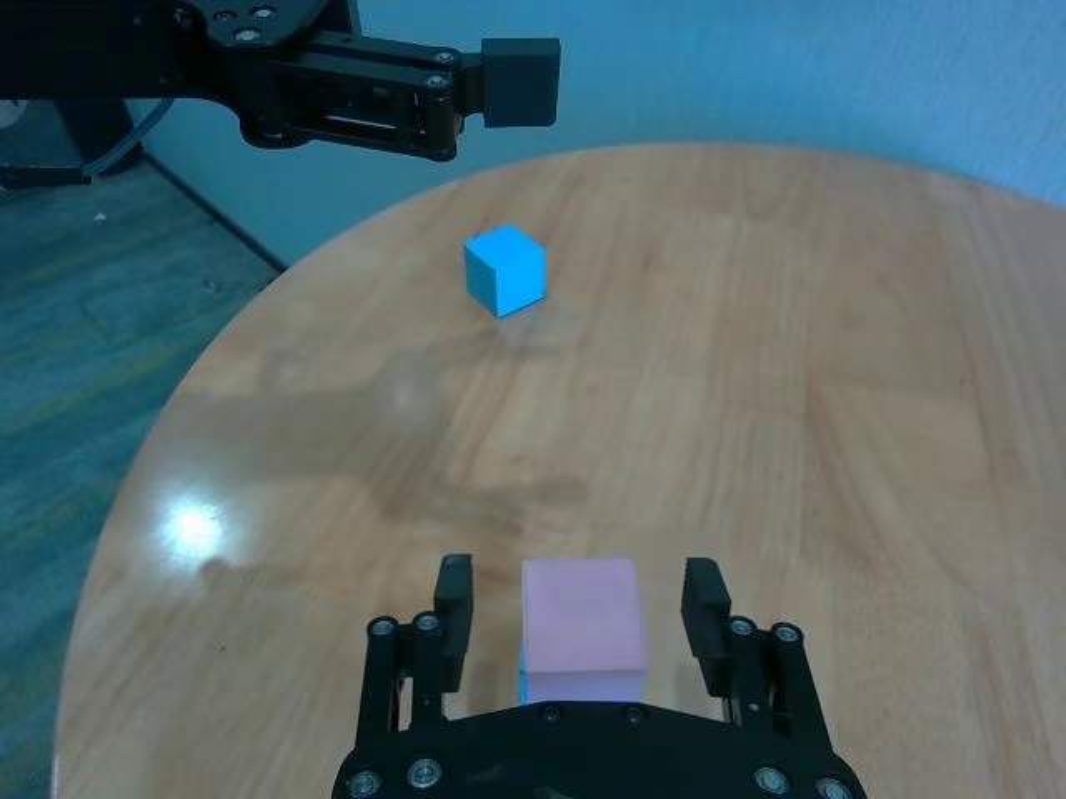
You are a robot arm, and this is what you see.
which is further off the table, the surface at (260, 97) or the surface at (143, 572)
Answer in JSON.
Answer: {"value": "surface at (260, 97)"}
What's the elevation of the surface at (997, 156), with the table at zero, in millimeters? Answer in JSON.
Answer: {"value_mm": 18}
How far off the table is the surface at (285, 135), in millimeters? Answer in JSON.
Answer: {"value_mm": 150}
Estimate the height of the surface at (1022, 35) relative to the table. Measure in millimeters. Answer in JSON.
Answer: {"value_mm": 86}
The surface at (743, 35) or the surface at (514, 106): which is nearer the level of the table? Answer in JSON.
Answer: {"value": "surface at (743, 35)"}
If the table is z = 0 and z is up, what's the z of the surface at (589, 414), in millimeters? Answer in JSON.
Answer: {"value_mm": 0}
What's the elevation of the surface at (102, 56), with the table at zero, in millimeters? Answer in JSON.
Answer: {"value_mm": 162}
